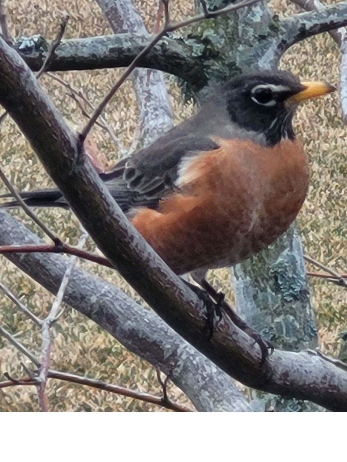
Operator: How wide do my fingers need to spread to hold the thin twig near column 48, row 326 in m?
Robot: Approx. 0.004 m.
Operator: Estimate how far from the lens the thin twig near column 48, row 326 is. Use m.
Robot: Approx. 0.464 m.
